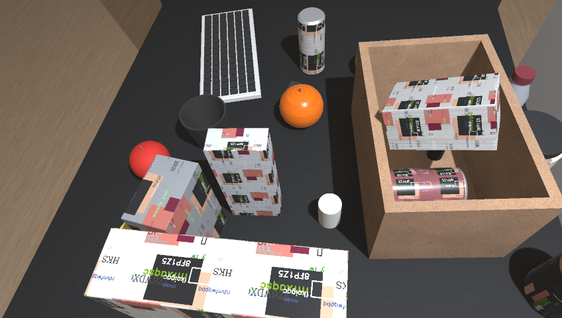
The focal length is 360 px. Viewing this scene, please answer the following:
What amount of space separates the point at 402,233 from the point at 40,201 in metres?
1.738

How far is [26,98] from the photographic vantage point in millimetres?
2055

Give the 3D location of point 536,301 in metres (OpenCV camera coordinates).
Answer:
(0.345, 0.192, 0.492)

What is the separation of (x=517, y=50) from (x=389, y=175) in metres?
1.936

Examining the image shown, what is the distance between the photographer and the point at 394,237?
0.488 metres

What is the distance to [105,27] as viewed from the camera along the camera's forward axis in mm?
2358

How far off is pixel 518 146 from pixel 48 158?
1973 mm

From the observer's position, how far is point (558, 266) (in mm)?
443

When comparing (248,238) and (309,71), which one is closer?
(248,238)

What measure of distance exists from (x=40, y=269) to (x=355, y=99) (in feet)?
1.999

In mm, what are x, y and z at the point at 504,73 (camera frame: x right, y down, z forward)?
(321, -122, 523)

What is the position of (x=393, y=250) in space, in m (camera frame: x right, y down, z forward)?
(0.164, 0.134, 0.531)

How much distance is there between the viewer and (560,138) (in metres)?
0.522

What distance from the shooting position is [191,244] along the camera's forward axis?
0.273 meters

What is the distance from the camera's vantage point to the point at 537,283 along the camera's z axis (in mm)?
485

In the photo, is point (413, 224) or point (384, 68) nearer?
point (413, 224)

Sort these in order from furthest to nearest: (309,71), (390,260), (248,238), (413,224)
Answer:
1. (309,71)
2. (248,238)
3. (390,260)
4. (413,224)

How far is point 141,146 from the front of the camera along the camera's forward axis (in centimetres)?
63.1

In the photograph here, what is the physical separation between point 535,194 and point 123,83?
0.806m

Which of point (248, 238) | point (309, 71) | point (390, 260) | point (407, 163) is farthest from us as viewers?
point (309, 71)

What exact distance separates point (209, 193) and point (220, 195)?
0.121 metres

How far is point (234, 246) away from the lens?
0.882 ft
